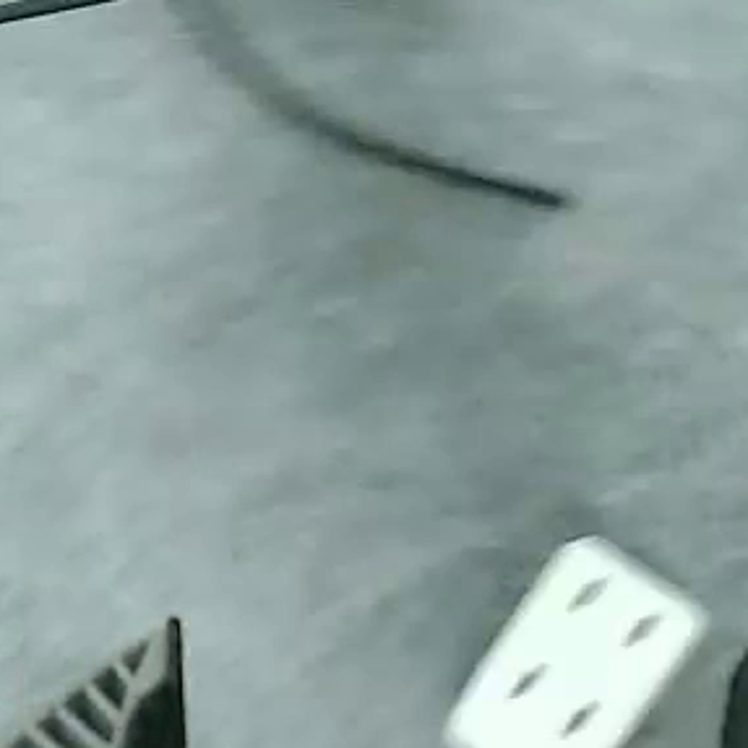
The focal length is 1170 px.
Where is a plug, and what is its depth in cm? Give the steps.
Location: (603, 632)
Edges: (496, 644), (629, 735)
Apparent size = sqrt((629 - 496)**2 + (735 - 644)**2) = 161 px
Actual size ~ 3.1 cm
Distance from the camera = focal length * actual size / apparent size = 1170 * 3.1 / 161 = 22.5 cm
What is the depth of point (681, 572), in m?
0.250
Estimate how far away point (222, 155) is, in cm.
28.9
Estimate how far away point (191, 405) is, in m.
0.284
